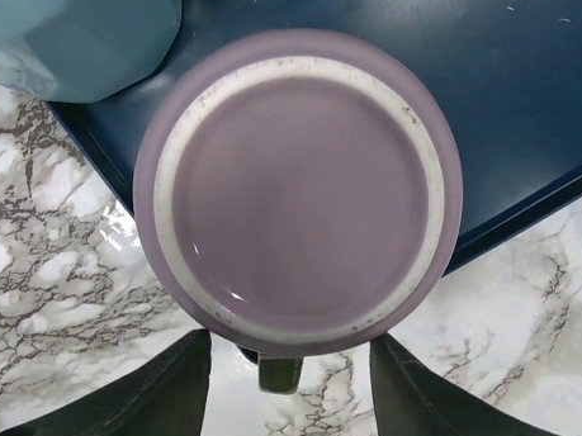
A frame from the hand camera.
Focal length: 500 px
- Does the mug at (297, 186) have a width larger than 5 cm? Answer yes or no.
- Yes.
- In image coordinates, is the mug at (297, 186) located right or left of the dark blue tray at (564, 72)?
- Left.
- depth check: moving the dark blue tray at (564, 72) to the mug at (297, 186), does it go closer to the camera or farther from it?
- Closer.
- When the dark blue tray at (564, 72) is moved to the mug at (297, 186), is the motion up or down in the image?
- Down.
